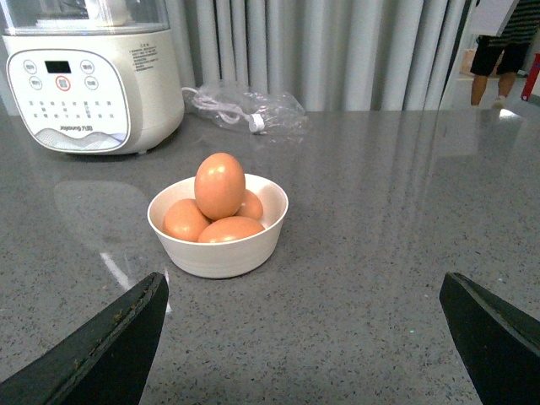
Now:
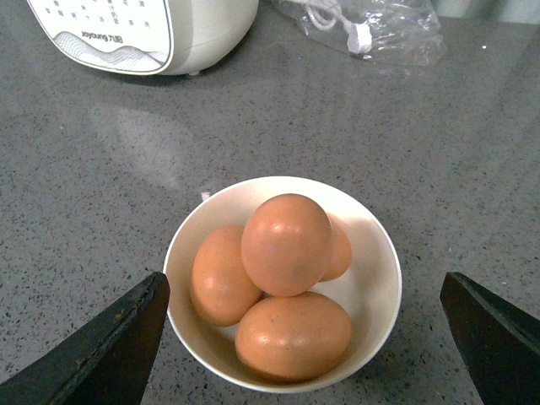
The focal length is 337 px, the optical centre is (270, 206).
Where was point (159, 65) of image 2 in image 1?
[119, 142]
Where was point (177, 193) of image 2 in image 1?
[142, 210]
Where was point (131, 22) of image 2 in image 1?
[100, 115]
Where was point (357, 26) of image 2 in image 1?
[252, 115]
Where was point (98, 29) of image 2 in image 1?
[74, 123]
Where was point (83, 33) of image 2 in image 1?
[61, 127]
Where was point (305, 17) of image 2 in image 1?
[217, 116]
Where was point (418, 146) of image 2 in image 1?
[302, 170]
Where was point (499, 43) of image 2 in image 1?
[346, 120]
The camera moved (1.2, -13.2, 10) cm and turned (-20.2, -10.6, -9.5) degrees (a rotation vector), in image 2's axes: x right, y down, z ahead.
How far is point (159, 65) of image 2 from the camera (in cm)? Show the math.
Match in image 1: (119, 142)
Lens distortion: small
With the camera's turn undone = (119, 142) rotated by (20.2, 10.6, 9.5) degrees = (196, -9)
Shift in y = -9 − 65 = -74 px
Pixels from centre = -9 − 206 = -215 px
Depth = (focal length × move down − pixels from centre × move ahead) / shift = (337 × (-13.2) − (-215) × 10) / (-74) = (-4448.4 − (-2150)) / (-74) = -2298.4 / (-74) = 31.1 cm
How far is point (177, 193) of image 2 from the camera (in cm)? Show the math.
Match in image 1: (142, 210)
Lens distortion: small
With the camera's turn undone = (142, 210) rotated by (20.2, 10.6, 9.5) degrees = (215, 73)
Shift in y = 73 − 193 = -120 px
Pixels from centre = 73 − 206 = -133 px
Depth = (focal length × move down − pixels from centre × move ahead) / shift = (337 × (-13.2) − (-133) × 10) / (-120) = (-4448.4 − (-1330)) / (-120) = -3118.4 / (-120) = 26.0 cm
